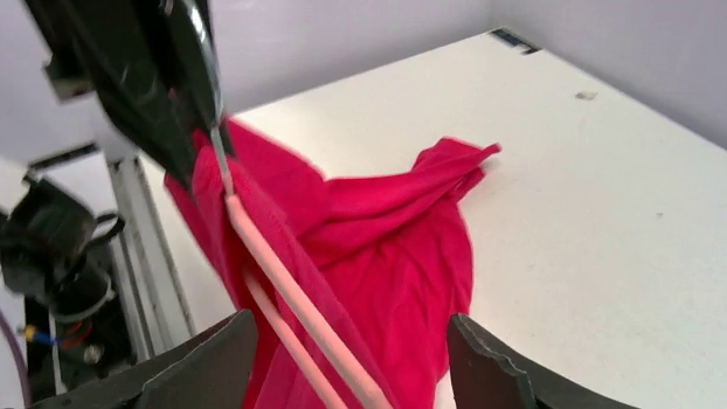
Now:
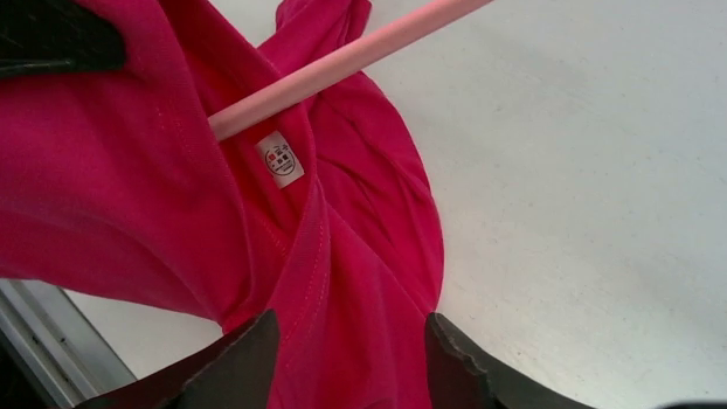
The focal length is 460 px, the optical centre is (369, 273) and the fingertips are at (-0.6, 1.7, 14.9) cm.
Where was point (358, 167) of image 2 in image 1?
[427, 268]
